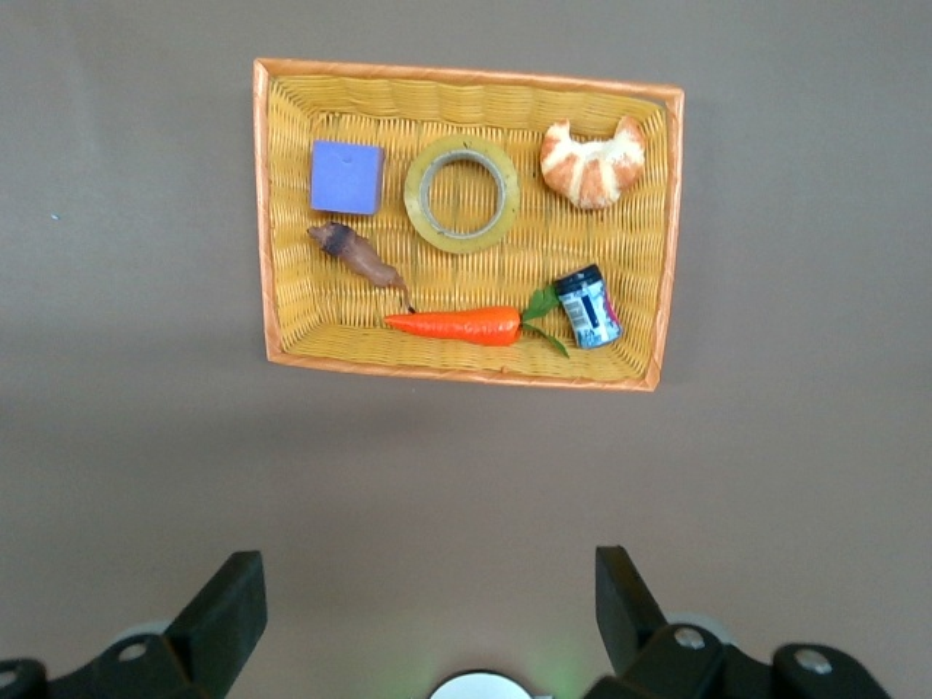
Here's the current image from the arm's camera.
(1) the depth at the small can?
Solution: around 55.8 centimeters
(2) longest dimension the small can
Solution: around 7.7 centimeters
(3) Straight-line distance, the yellow tray near 325,313 to the tape near 455,149?
Solution: around 22.0 centimeters
(4) The tape: how wide?
Solution: around 10.9 centimeters
(5) Does the small can measure less than 1.8 centimeters from side to side?
Solution: nope
